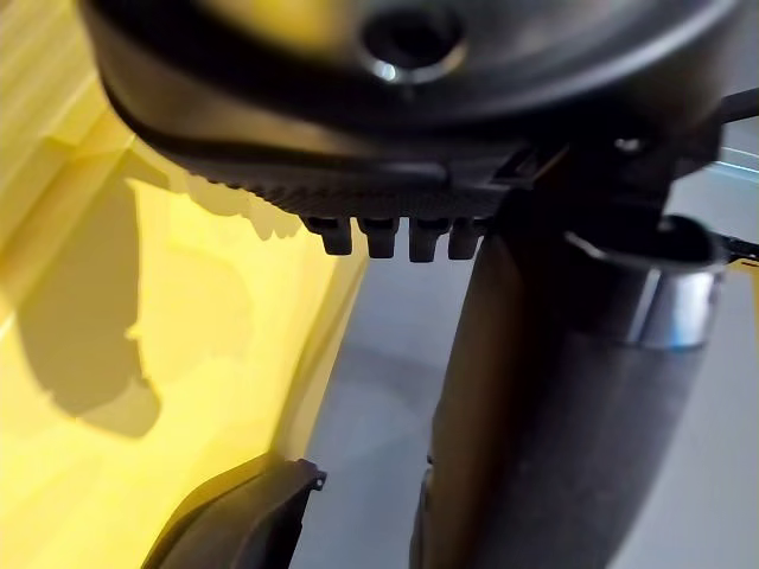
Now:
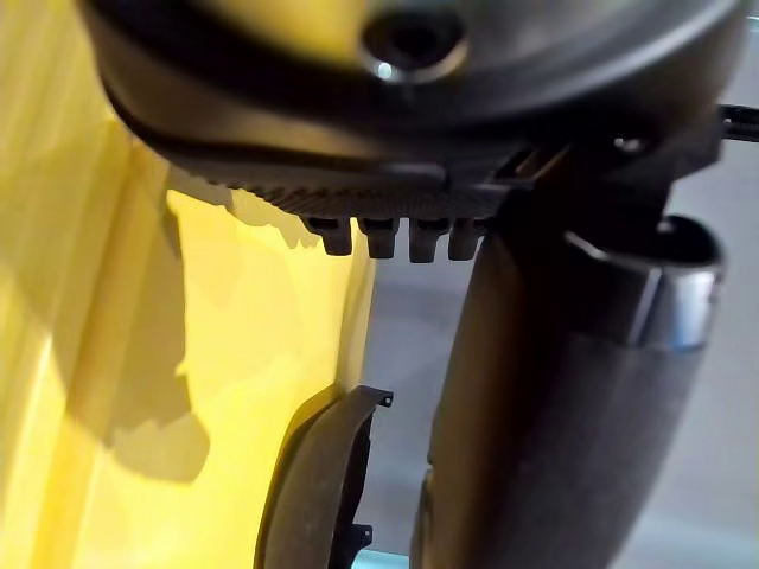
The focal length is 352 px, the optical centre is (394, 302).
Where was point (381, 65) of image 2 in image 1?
moved
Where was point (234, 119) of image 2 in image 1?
on the gripper
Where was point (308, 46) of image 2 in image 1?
moved
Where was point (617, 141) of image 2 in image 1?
on the gripper
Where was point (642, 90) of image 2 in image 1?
on the gripper
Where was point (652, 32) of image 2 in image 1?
on the gripper
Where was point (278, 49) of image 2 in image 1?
on the gripper
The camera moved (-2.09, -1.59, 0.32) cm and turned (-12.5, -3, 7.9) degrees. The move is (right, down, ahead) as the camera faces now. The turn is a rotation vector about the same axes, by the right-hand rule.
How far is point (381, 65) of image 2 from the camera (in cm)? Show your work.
In image 1: it moved, so can't triangulate
Estimated depth ~ 4.0 cm
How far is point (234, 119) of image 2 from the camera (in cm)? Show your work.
In image 1: it moves with the camera, so can't triangulate
Estimated depth ~ 4.4 cm
